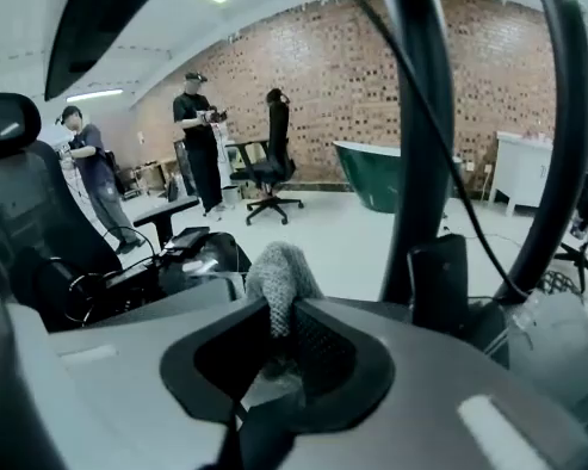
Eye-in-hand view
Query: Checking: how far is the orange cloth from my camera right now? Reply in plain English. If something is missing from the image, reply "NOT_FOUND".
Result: NOT_FOUND
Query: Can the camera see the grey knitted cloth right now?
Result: yes
